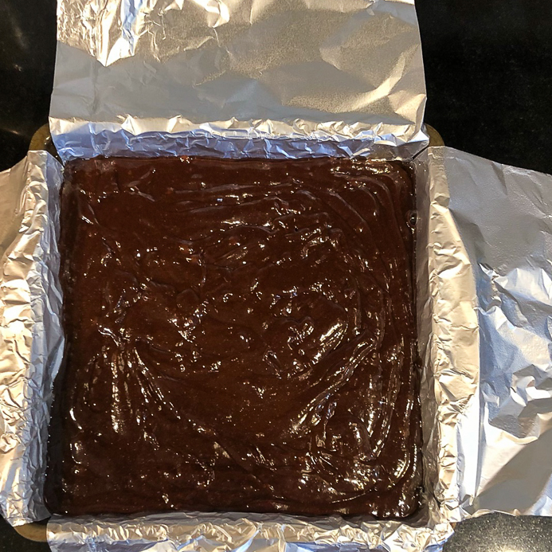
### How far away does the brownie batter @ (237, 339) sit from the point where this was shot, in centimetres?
The brownie batter @ (237, 339) sits about 38.5 cm away.

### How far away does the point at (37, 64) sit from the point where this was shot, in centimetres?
The point at (37, 64) sits about 43.3 cm away.

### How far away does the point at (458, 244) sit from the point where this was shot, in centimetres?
The point at (458, 244) sits about 37.4 cm away.

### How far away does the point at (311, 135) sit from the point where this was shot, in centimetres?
The point at (311, 135) sits about 39.1 cm away.

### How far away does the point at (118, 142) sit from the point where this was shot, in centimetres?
The point at (118, 142) sits about 39.8 cm away.

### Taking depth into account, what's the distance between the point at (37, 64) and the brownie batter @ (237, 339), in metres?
Best guess: 0.230 m.

